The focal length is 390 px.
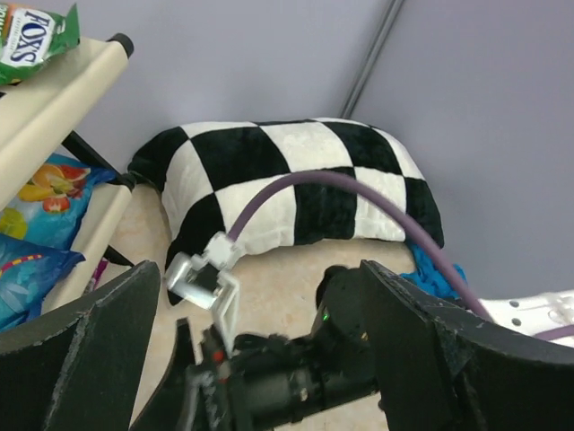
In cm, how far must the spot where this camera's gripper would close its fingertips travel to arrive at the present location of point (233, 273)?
63.0

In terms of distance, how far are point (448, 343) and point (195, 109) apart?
2.797 ft

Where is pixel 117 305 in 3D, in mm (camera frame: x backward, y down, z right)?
(-100, 24, -45)

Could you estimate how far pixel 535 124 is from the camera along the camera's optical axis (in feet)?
2.560

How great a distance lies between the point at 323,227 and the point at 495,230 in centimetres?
41.2

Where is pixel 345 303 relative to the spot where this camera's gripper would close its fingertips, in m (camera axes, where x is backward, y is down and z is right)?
(-0.093, 0.035, 0.047)

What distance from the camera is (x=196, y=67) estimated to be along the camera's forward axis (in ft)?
2.562

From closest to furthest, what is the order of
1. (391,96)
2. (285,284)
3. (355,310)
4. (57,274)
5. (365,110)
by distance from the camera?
(355,310) → (57,274) → (285,284) → (391,96) → (365,110)

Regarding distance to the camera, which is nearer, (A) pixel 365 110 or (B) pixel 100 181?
(B) pixel 100 181

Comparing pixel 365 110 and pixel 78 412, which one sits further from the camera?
pixel 365 110

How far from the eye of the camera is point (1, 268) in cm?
34.9

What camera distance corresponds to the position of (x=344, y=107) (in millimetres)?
1138

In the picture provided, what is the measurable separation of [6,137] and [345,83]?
3.049 feet

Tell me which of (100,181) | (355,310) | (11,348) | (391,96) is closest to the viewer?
(11,348)

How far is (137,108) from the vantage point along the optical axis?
30.25 inches

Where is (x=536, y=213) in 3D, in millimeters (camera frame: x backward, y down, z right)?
(-821, -5, 506)

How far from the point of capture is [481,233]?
92.7cm

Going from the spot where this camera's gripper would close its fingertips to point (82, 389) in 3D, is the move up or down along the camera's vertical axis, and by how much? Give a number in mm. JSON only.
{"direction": "down", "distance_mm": 18}

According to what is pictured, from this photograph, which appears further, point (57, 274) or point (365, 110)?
point (365, 110)

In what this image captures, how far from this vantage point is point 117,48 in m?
0.382

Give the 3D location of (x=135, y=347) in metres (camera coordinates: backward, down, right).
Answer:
(-0.115, 0.041, -0.046)

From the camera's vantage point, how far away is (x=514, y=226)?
0.862 metres

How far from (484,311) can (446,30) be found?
2.509ft

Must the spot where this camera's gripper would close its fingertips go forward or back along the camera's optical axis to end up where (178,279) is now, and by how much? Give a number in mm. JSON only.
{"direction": "forward", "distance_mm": 102}

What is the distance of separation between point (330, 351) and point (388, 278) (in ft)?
0.498

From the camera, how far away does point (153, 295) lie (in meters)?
0.136

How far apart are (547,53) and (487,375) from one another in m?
0.865
